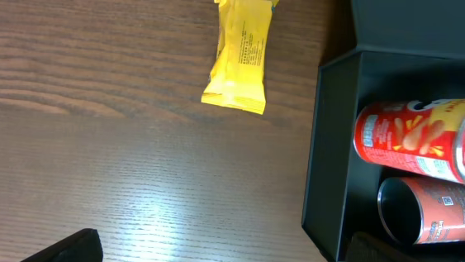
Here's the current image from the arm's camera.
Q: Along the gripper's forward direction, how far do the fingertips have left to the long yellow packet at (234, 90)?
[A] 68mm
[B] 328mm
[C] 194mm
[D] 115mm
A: C
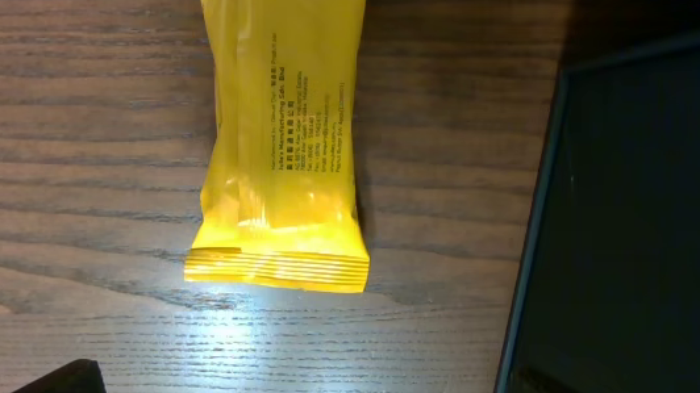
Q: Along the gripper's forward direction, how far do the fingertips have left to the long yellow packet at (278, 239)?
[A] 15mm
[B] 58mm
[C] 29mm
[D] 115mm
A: B
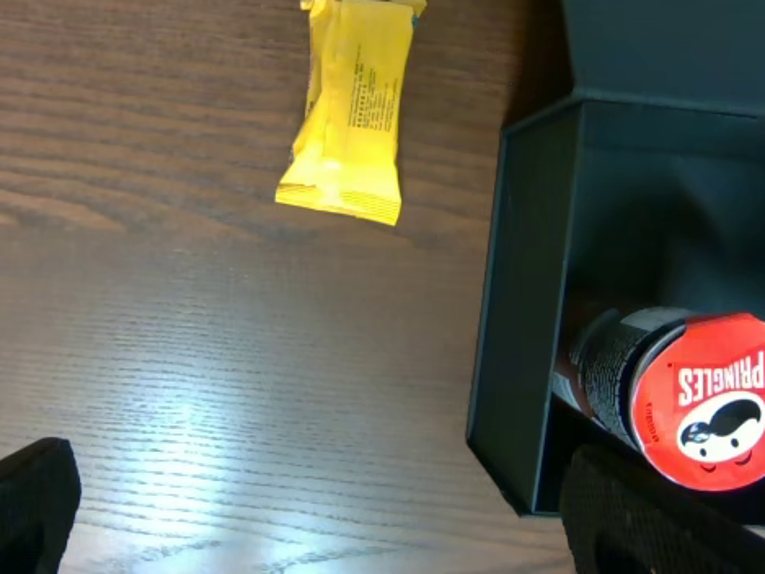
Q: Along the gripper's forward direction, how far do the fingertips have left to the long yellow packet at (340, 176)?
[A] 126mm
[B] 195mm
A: B
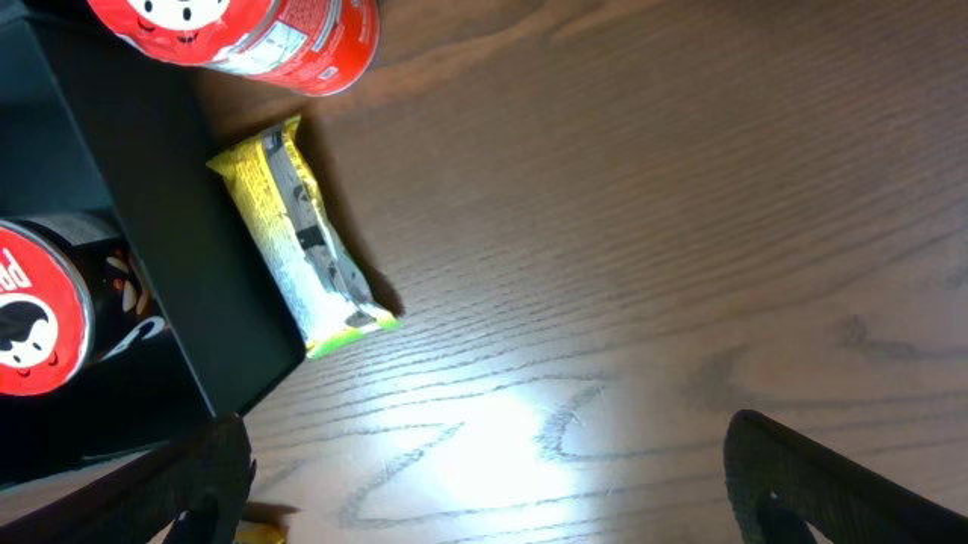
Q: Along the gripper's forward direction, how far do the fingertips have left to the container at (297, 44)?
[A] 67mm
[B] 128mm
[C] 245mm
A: B
